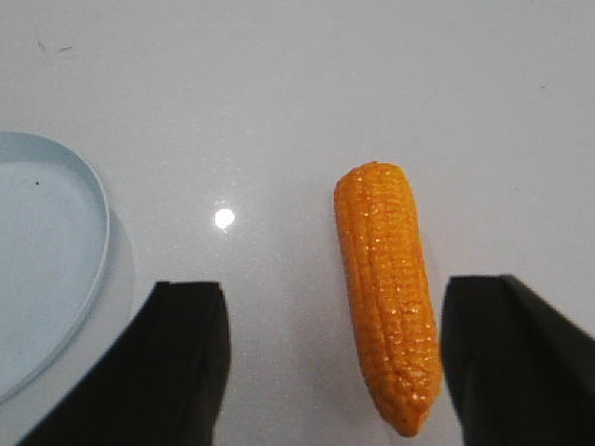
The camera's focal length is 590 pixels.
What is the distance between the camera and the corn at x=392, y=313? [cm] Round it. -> approx. 28 centimetres
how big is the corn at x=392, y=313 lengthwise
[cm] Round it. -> approx. 13 centimetres
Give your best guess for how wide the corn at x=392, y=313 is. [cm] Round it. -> approx. 4 centimetres
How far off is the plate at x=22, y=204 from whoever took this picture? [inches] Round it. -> approx. 15 inches
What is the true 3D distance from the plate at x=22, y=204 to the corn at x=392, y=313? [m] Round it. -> approx. 0.25 metres
